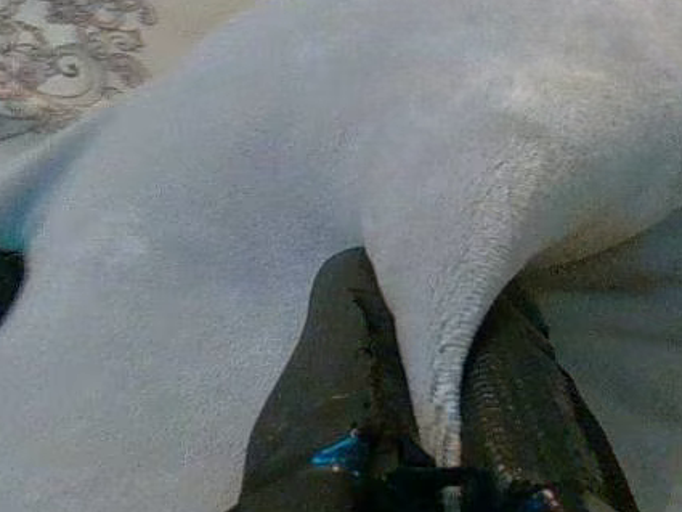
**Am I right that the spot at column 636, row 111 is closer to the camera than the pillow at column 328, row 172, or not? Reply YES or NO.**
YES.

